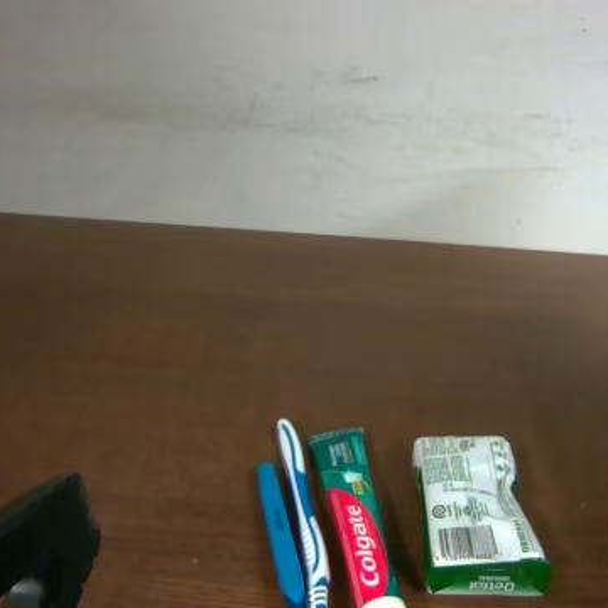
the toothbrush at 314,551 offset from fingertips = 0.023 meters left, then 0.150 meters down, then 0.114 meters forward.
sideways alignment to the toothpaste tube at 336,446 = 0.016 meters left.
